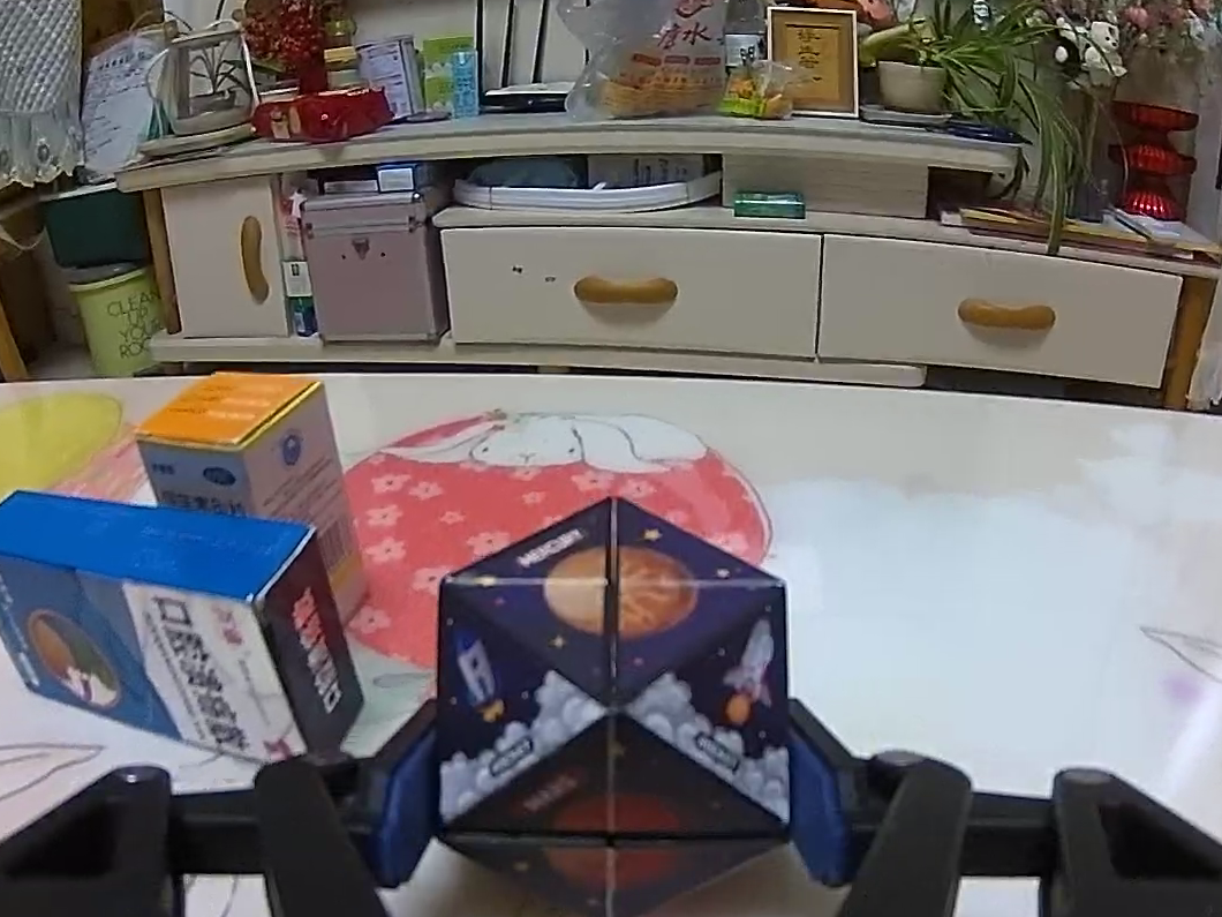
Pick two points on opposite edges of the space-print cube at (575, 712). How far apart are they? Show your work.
Physical span ≈ 4.8 cm
Edge pixels: (436, 717), (790, 705)
Apparent span = √((790 − 436)² + (717 − 705)²) = 354 px
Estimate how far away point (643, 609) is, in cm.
11.2
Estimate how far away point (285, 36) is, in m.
1.197
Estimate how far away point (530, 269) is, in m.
1.128
